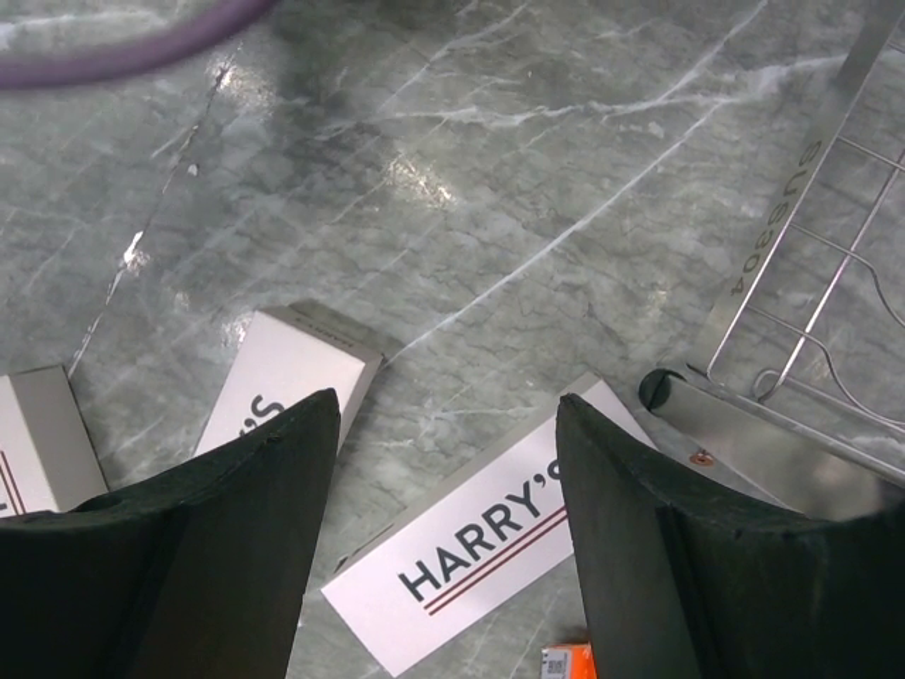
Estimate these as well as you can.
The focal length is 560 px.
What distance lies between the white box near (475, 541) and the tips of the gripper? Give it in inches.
5.0in.
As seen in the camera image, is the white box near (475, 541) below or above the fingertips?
Below.
